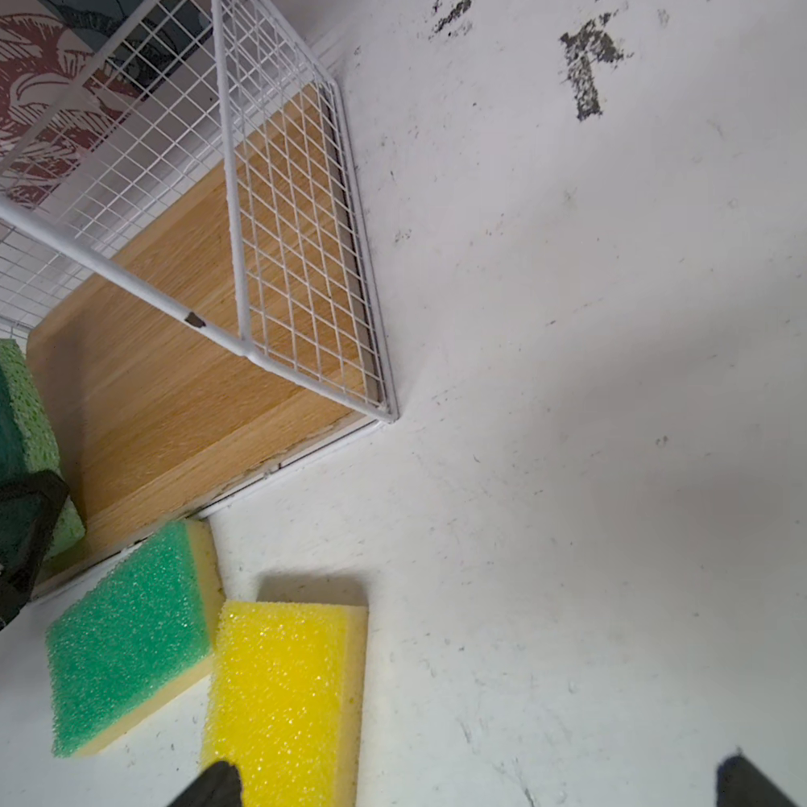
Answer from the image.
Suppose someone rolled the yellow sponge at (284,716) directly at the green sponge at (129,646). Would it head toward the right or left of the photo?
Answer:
Left.
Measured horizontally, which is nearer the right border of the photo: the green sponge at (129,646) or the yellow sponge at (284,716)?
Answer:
The yellow sponge.
